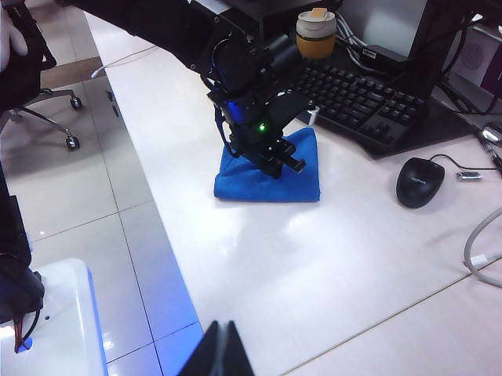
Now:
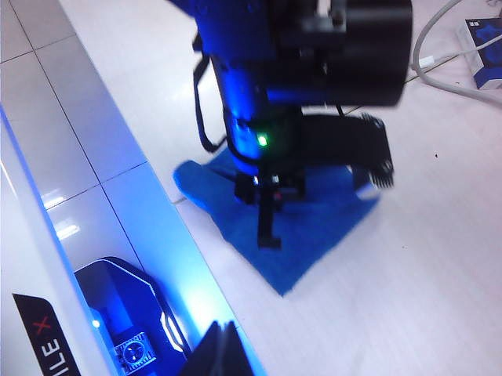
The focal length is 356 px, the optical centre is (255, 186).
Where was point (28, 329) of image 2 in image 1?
out of view
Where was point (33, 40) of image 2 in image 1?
[119, 204]
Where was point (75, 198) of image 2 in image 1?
[127, 357]
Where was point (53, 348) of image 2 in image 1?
out of view
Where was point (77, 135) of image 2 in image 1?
[141, 290]
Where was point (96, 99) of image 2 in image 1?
[163, 257]
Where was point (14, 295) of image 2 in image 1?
out of view
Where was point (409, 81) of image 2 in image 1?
[464, 280]
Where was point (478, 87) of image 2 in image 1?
out of view
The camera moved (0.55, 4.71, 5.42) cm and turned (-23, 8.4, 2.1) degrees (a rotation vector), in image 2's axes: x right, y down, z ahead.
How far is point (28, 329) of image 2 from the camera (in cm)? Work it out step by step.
Same point in image 1: out of view, so can't triangulate
Depth by eye ≈ 31.5 cm
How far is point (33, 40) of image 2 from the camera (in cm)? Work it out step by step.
Same point in image 1: (119, 204)
Lens distortion: small
With the camera's turn undone = (119, 204) rotated by (23, -8.4, -2.1) degrees = (41, 58)
Disparity in y = 58 - 40 = 18 px
Pixels from centre = 58 - 186 = -128 px
Depth = (focal length · move down - pixels from centre · move ahead) / disparity = (356 · 4.71 - (-128) · 5.42) / 18 = (1676.76 - (-693.76)) / 18 = 2370.52 / 18 = 131.7 cm
